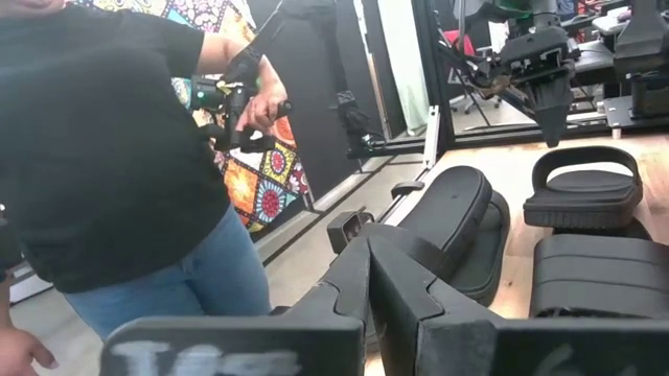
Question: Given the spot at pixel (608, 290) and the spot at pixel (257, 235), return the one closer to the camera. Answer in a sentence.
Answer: Weighing the spot at pixel (608, 290) against the spot at pixel (257, 235) for camera distance, the nearer is the spot at pixel (608, 290).

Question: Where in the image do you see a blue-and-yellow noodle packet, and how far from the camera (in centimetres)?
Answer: I can't tell, because I don't see any blue-and-yellow noodle packet.

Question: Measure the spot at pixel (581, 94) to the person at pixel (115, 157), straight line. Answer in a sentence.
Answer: The actual distance between the spot at pixel (581, 94) and the person at pixel (115, 157) is close to 119.1 centimeters.

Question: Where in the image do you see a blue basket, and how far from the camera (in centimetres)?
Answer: No blue basket in view, so I can't say.

